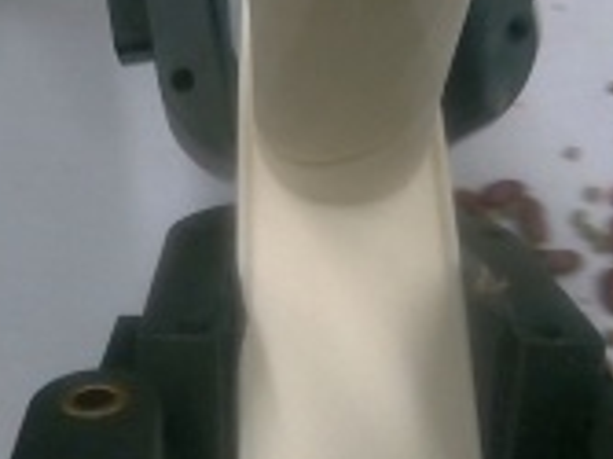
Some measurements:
<question>i need the depth for the brush at column 357, row 347
[cm] Tell me briefly.</question>
<answer>Maybe 8.8 cm.</answer>
<question>i need the depth for the point at column 258, row 273
[cm] Tell me briefly.</question>
<answer>Maybe 9.4 cm.</answer>
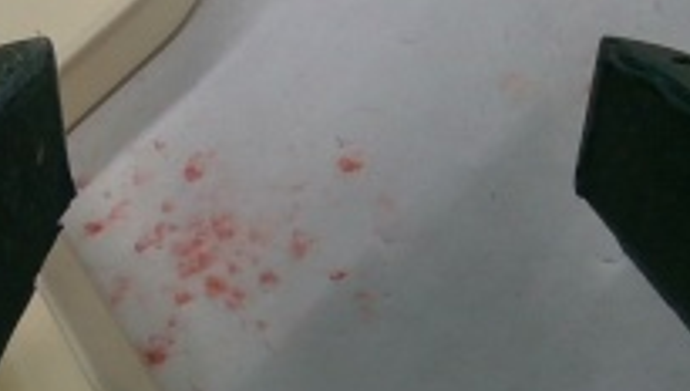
<question>i need the depth for the point at column 75, row 271
[cm] Tell me briefly.</question>
<answer>Maybe 13.9 cm.</answer>
<question>i need the depth for the point at column 143, row 92
[cm] Tell me briefly.</question>
<answer>Maybe 15.8 cm.</answer>
